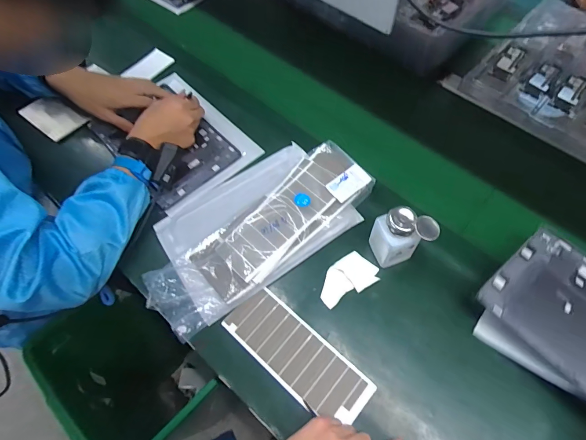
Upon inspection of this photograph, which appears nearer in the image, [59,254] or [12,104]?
[59,254]

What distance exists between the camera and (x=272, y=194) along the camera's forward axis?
1.843 feet

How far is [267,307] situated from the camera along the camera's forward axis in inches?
19.68

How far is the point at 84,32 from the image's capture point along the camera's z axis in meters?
0.641

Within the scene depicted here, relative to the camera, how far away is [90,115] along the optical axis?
2.236ft

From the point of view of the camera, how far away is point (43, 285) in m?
0.453

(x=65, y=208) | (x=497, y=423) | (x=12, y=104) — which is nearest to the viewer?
(x=497, y=423)

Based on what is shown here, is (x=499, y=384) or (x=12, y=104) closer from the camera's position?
(x=499, y=384)

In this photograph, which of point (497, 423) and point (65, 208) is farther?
point (65, 208)

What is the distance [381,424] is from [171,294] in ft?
1.078

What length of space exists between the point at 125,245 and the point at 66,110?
0.336 m

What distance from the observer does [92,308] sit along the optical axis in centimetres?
72.1

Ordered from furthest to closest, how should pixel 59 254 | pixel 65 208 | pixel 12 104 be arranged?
pixel 12 104, pixel 65 208, pixel 59 254

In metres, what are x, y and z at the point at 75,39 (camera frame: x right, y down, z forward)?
(-0.375, -0.313, 0.626)

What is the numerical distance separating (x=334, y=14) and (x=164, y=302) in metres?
0.696

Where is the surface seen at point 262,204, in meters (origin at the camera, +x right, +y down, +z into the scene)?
(-0.047, -0.024, 0.553)

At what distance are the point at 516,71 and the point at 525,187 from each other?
0.256m

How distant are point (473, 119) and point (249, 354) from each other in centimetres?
74.8

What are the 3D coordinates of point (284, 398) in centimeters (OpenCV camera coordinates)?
(-1.0, 23.1, 44.3)

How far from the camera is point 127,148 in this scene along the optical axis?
1.868 feet

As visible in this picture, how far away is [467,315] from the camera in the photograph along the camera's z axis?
1.523 feet

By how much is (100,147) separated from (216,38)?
0.349m

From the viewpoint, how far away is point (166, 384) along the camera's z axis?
43.26 inches
